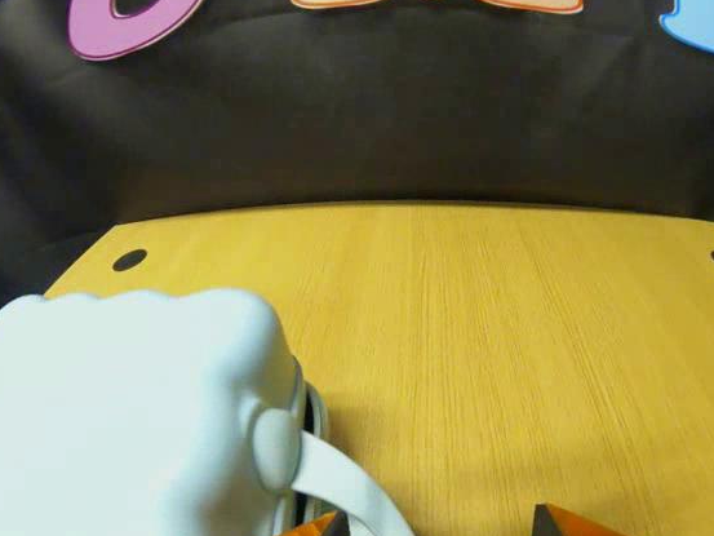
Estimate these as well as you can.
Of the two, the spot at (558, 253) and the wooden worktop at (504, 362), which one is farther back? The spot at (558, 253)
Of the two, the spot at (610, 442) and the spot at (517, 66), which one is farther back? The spot at (517, 66)
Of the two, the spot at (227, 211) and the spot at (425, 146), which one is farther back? The spot at (227, 211)
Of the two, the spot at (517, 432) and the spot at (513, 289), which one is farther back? The spot at (513, 289)
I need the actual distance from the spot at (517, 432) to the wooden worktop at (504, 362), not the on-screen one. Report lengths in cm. 7.8 centimetres
